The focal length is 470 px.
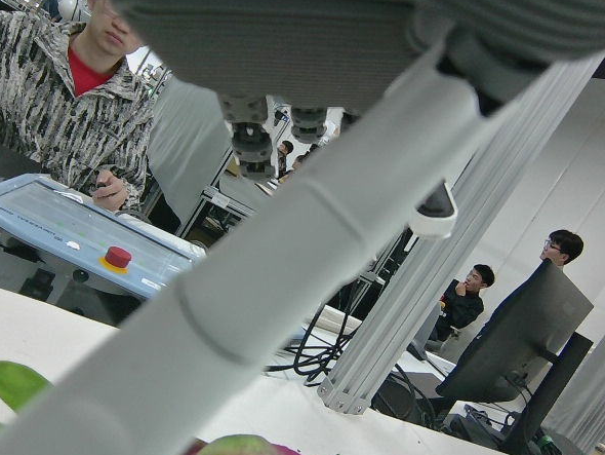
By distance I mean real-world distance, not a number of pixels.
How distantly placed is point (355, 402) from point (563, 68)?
0.48m

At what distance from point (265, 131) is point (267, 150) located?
1.1cm

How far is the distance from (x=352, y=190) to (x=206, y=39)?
0.04m

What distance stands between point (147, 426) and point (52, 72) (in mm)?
1446

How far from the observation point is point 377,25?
0.262ft

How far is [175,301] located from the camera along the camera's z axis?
66mm

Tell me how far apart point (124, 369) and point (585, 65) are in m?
0.66

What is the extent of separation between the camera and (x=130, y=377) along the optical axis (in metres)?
0.06

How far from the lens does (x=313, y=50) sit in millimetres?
85

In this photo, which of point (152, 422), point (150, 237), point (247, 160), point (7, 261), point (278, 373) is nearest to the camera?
point (152, 422)

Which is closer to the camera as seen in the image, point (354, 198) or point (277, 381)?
point (354, 198)

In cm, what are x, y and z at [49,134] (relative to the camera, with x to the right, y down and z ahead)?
(-68.1, -25.2, 128.6)

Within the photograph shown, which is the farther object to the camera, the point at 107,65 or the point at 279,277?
the point at 107,65

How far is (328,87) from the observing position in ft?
0.31

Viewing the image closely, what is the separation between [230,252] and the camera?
66 mm

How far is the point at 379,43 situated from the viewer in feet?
0.27

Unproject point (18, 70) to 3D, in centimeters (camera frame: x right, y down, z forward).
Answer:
(-73.6, -40.8, 123.6)

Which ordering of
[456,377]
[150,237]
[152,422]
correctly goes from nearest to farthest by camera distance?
[152,422] < [150,237] < [456,377]

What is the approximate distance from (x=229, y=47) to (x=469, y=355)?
916 millimetres

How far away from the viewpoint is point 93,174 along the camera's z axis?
1334 millimetres

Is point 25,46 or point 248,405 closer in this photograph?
point 248,405

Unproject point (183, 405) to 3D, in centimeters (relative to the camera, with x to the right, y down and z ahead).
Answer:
(-1.6, 2.3, 6.3)

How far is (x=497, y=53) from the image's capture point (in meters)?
0.07
